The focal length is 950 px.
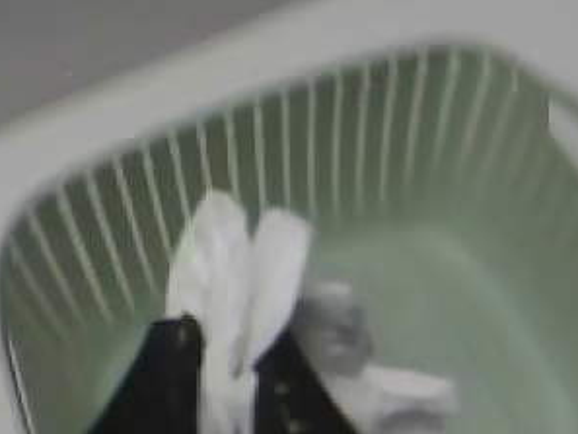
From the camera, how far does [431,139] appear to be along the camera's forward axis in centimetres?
46.8

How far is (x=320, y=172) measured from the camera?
0.465 m

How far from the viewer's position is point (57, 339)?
0.425 metres

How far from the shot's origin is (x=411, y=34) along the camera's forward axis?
607 mm

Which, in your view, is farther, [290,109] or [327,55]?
[327,55]

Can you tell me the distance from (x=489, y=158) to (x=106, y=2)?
225mm

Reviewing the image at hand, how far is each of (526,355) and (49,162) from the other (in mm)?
275

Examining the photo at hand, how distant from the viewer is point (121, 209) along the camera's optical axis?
0.422 meters

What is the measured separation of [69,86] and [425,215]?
0.219m

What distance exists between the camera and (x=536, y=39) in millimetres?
603

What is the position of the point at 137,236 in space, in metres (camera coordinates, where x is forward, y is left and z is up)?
(0.437, 0.070, -0.009)

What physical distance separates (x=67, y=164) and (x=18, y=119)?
0.042 m

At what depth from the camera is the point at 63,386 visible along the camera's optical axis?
418 mm

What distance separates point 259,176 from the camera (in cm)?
45.0

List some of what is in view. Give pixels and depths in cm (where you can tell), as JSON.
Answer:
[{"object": "sage-green lattice basket", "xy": [469, 123], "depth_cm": 45.8}, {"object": "limp white tissue wad", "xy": [236, 275]}]

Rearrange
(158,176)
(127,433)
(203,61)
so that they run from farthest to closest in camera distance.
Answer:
(203,61), (158,176), (127,433)

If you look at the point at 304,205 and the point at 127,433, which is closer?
the point at 127,433

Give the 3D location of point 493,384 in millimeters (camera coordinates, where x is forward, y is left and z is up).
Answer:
(441, -89, -73)
